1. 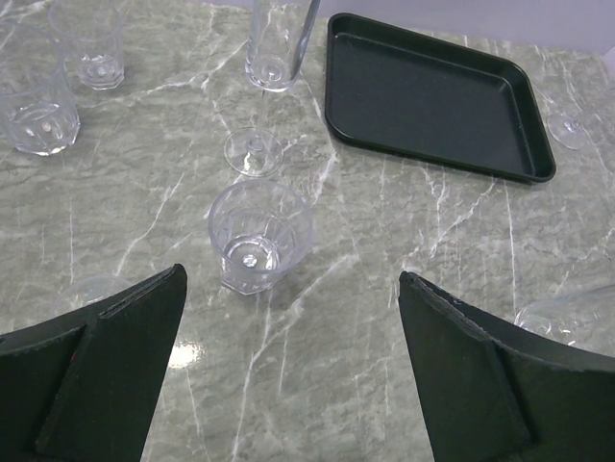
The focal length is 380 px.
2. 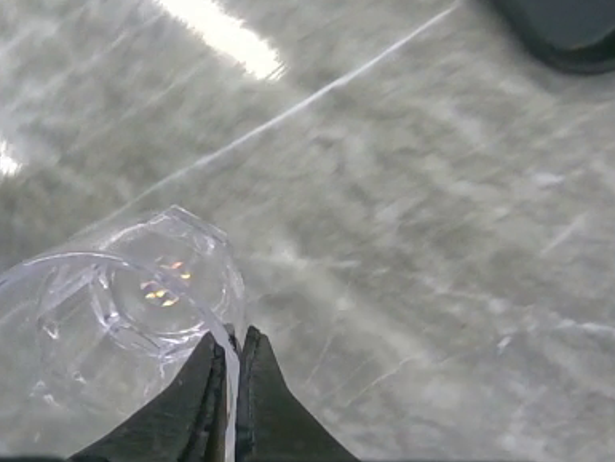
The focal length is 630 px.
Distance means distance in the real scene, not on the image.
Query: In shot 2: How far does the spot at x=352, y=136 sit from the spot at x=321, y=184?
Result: Around 2.8 cm
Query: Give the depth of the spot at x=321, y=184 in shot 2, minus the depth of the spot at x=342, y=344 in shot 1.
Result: -4.8 cm
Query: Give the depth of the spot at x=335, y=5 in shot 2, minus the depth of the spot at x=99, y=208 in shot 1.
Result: -5.0 cm
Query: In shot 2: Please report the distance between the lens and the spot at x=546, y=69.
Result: Around 31.3 cm
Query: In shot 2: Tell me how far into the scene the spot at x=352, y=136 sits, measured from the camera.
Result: Around 31.8 cm
